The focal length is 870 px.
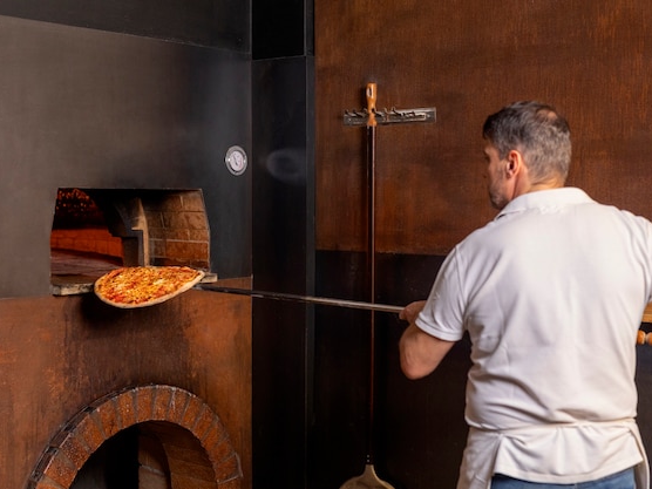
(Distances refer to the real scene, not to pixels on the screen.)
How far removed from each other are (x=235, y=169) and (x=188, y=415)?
1.08m

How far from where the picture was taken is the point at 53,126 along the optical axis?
3158 millimetres

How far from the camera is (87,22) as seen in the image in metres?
3.26

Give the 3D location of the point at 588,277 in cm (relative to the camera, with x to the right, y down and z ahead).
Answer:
(57, 7, 189)

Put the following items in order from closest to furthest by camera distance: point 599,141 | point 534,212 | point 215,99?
point 534,212
point 599,141
point 215,99

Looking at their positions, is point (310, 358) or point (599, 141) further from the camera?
point (310, 358)

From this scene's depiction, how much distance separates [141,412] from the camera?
3498 millimetres

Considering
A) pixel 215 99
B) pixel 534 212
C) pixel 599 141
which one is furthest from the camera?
pixel 215 99

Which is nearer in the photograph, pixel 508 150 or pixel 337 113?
pixel 508 150

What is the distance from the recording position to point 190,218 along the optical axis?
12.4 ft

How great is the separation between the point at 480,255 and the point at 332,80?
1.99 meters

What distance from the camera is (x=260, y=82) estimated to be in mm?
3898

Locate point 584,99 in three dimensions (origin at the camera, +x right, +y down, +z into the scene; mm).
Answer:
(924, -520, 3098)

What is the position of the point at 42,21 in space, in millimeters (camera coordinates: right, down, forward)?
(-1005, -791, 3110)

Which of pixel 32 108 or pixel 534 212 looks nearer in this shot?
pixel 534 212

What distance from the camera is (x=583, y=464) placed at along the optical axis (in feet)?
6.33

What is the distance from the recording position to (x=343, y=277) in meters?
3.81

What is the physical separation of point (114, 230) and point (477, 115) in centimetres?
170

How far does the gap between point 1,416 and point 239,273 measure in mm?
1221

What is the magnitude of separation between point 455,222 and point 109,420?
1.55m

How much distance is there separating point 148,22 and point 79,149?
2.02 ft

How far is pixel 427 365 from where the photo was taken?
2.09 metres

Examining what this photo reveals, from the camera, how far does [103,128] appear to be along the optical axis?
3312 millimetres
